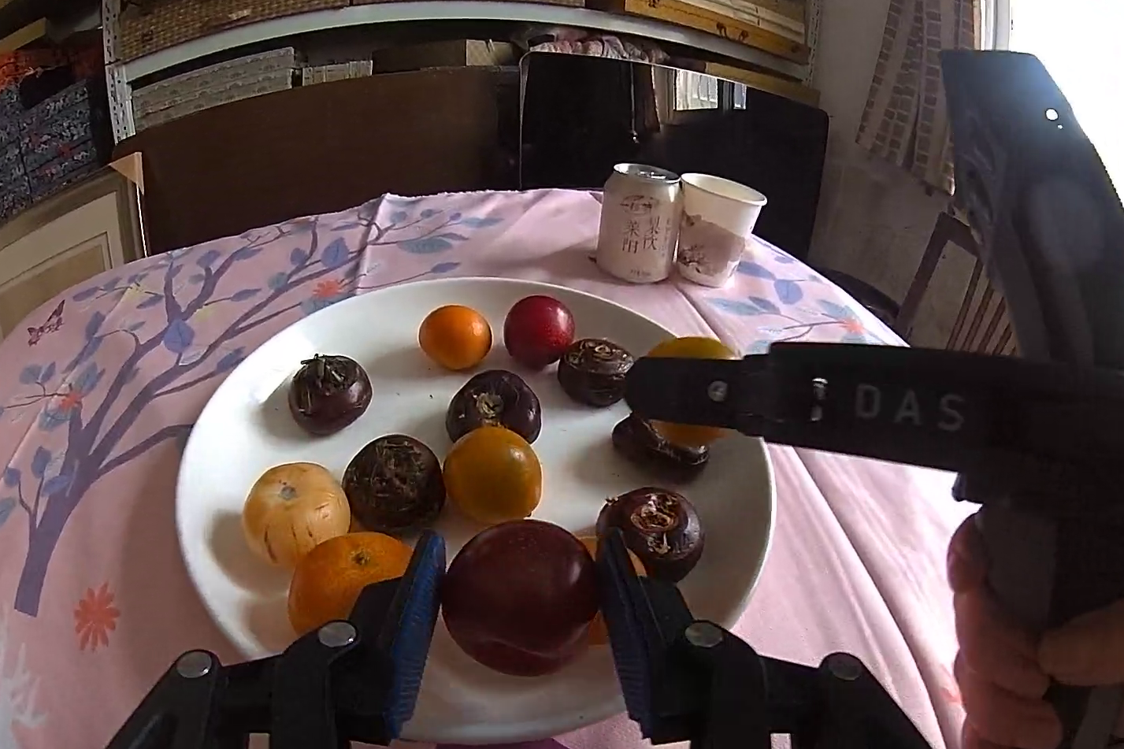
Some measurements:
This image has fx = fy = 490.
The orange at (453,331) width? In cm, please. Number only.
3.8
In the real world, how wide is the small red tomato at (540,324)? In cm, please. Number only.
3.6
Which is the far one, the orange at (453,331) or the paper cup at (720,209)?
paper cup
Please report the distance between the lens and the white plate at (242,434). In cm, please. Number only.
20.3
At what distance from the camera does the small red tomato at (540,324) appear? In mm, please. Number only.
252
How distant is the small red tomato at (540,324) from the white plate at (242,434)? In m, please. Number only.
0.161
